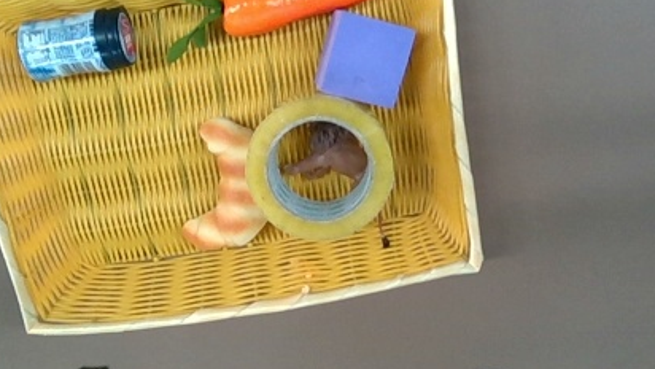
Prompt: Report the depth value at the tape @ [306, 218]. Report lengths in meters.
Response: ~0.476 m

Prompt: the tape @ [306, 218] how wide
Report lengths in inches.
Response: ~4.3 in

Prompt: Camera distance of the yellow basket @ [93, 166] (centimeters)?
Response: ~54.1 cm

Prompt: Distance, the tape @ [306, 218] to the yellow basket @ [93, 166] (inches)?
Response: ~8.1 in

